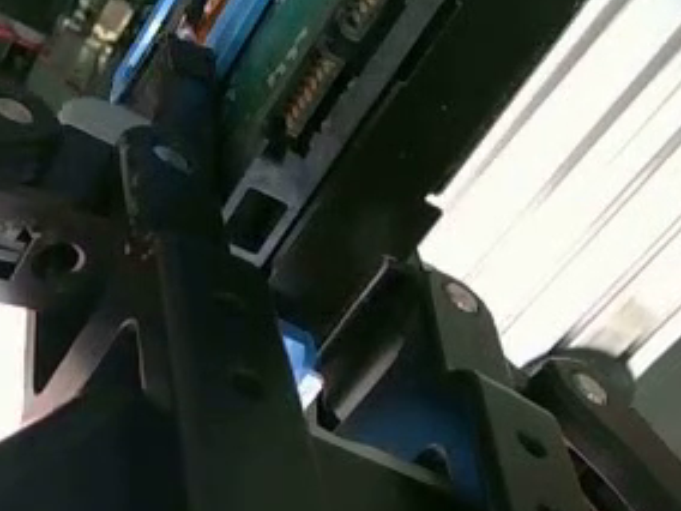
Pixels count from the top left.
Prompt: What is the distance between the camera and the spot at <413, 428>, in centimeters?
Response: 11.3 centimeters.

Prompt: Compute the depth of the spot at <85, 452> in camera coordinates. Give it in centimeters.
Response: 7.7 centimeters.

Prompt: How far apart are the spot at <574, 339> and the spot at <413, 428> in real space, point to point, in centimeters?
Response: 50.9 centimeters.

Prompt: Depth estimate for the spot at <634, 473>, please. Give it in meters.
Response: 0.114 meters.

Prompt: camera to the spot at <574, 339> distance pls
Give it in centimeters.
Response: 60.4 centimeters.

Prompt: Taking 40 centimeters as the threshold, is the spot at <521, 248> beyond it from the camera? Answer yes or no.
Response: Yes.

